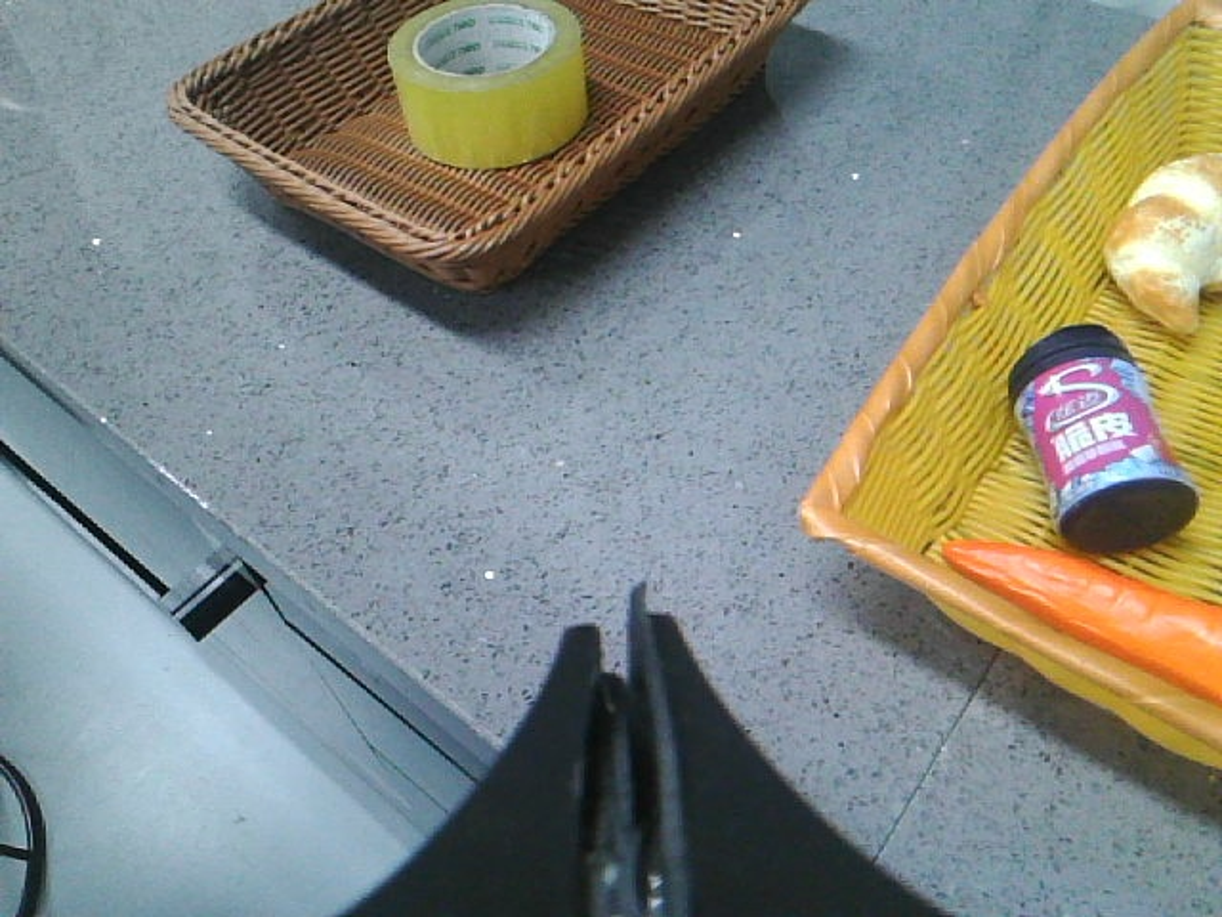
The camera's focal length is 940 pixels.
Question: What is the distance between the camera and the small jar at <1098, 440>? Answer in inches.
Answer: 13.5

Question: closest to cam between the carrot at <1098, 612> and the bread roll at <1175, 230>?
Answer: carrot

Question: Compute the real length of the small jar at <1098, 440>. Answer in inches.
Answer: 3.5

